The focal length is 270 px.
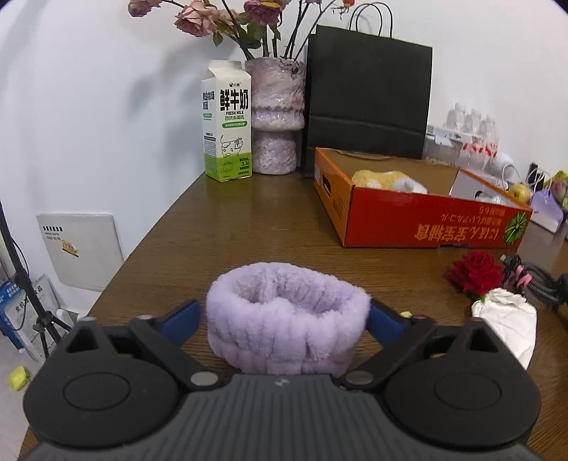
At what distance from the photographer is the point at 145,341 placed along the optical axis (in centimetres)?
7.4

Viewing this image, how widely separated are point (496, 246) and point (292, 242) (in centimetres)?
31.0

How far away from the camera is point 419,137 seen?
0.487 meters

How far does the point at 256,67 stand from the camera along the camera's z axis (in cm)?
42.9

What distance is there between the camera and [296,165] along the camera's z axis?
56.2 centimetres

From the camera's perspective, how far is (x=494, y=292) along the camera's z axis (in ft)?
0.631

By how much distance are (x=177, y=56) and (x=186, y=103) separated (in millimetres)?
134

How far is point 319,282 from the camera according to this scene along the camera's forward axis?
15.3 cm

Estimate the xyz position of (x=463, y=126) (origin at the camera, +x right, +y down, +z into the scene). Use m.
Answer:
(0.501, -0.303, 0.562)

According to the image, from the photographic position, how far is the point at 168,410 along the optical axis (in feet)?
0.146

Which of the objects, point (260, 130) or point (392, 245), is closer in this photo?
point (392, 245)

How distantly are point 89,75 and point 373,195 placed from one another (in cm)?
80.7

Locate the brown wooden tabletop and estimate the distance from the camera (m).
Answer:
(249,227), 0.328 m

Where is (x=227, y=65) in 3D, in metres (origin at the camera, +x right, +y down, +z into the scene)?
(-0.105, -0.322, 0.418)

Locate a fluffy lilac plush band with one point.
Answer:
(288, 319)

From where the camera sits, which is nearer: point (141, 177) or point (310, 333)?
point (310, 333)

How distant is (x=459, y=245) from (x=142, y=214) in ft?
2.536

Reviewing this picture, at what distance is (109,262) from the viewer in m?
0.780

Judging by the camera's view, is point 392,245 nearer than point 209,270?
No

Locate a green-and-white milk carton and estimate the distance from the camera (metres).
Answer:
[227, 121], 0.440 metres
